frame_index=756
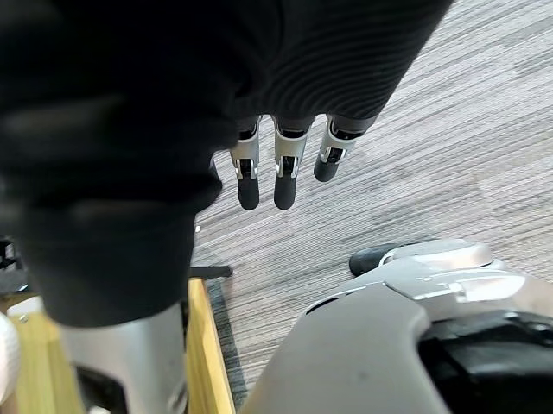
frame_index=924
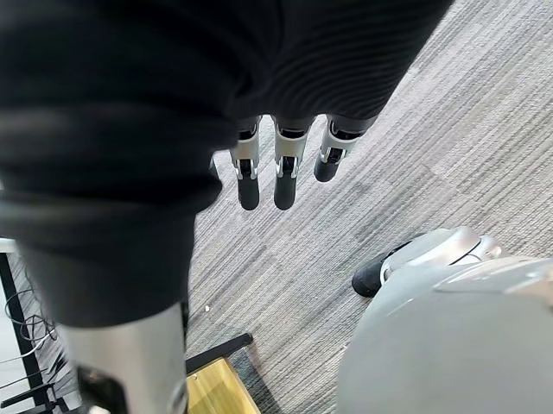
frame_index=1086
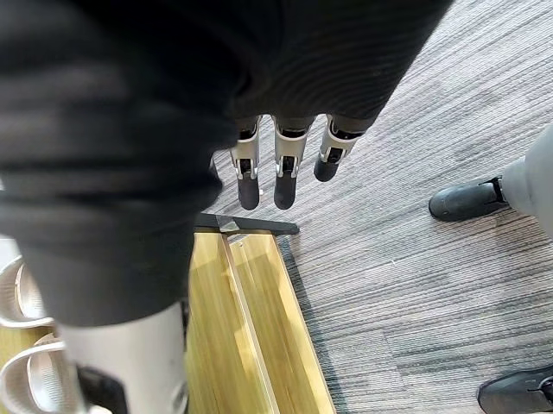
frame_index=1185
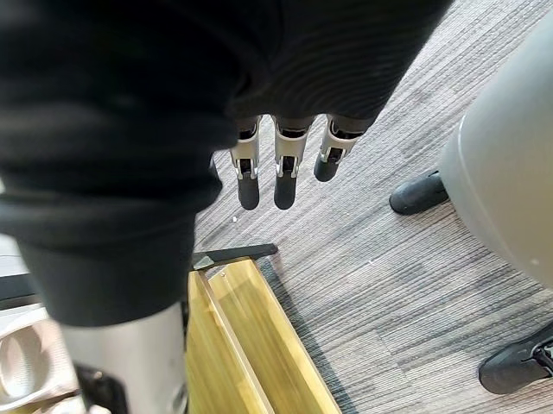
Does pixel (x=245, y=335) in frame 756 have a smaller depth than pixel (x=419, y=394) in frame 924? no
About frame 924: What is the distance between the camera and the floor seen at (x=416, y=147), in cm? 54.9cm
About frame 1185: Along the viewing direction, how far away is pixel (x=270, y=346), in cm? 58.7cm
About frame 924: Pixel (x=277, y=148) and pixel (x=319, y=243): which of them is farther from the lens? pixel (x=319, y=243)
